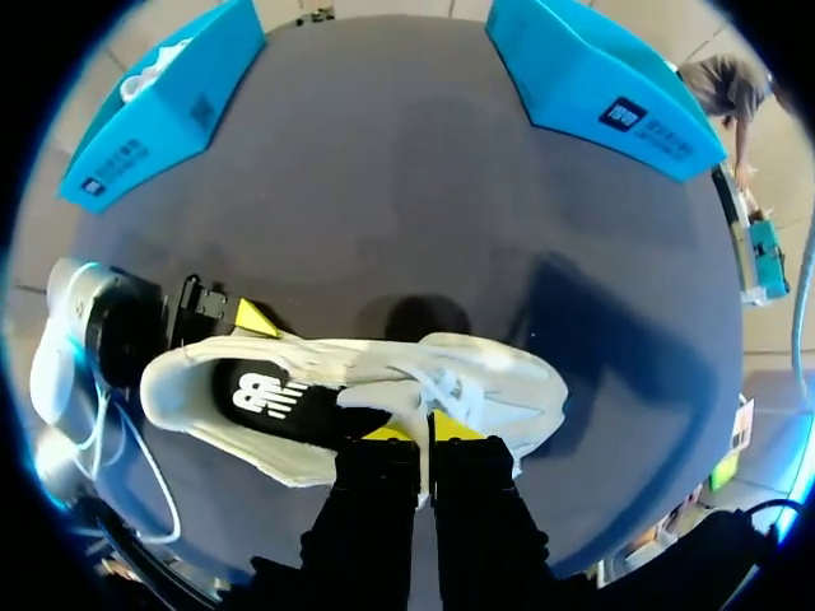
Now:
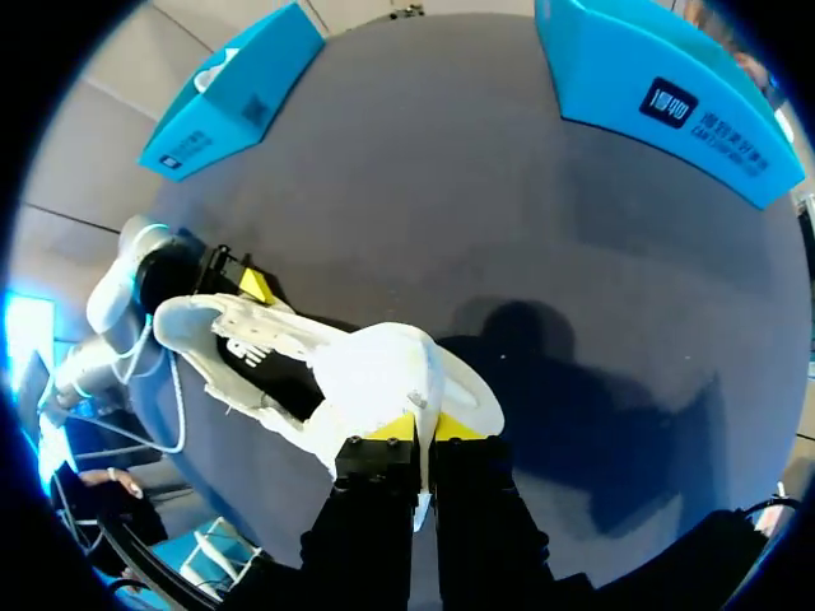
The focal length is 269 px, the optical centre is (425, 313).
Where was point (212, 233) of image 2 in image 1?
[157, 265]
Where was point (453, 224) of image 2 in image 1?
[465, 226]
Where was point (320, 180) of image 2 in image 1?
[301, 186]
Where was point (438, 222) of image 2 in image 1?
[450, 225]
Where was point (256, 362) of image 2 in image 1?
[285, 411]
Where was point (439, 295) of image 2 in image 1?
[467, 294]
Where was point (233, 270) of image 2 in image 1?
[218, 304]
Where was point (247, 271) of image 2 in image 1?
[242, 303]
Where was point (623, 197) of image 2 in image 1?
[587, 193]
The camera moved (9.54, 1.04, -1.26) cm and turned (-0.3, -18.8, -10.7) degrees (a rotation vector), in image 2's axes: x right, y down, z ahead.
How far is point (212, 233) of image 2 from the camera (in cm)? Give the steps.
Same point in image 1: (157, 265)
Lens distortion: too large to triangulate
Depth by eye ≈ 29.4 cm
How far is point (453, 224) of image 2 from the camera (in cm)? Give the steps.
Same point in image 1: (465, 226)
Lens distortion: small
Without the rotation = (465, 226) rotated by (0.3, 18.8, 10.7) degrees = (582, 233)
Shift in x = 582 - 453 = 129 px
Pixels from centre = 582 - 425 = 157 px
Depth = (focal length × move right - pixels from centre × move ahead) / shift = (269 × 9.54 - 157 × (-1.26)) / 129 = (2566.26 - (-197.82)) / 129 = 2764.08 / 129 = 21.4 cm
